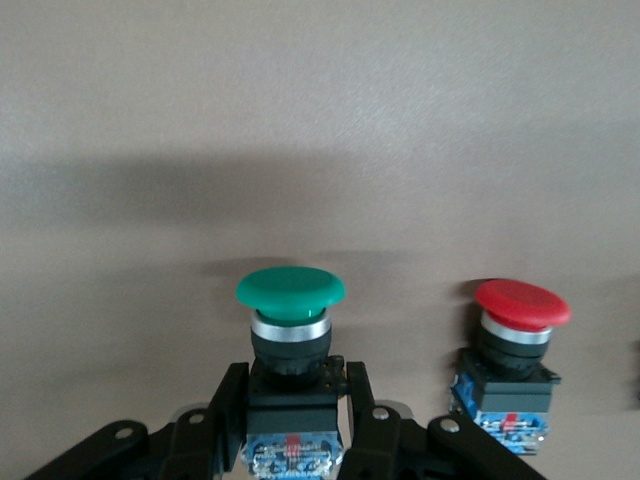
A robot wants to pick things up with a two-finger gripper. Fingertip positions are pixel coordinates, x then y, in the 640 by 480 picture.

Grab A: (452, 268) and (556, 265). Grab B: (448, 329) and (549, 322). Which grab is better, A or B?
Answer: B

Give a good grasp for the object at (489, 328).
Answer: [[439, 354], [556, 357]]

